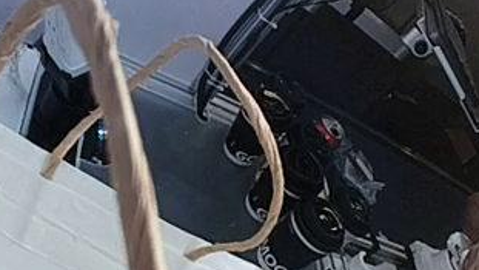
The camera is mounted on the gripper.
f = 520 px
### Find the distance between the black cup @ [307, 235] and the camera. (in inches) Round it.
The black cup @ [307, 235] sits about 27 in away.

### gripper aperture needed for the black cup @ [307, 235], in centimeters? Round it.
Close to 7 cm.

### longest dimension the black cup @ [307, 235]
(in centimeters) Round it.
Roughly 13 cm.

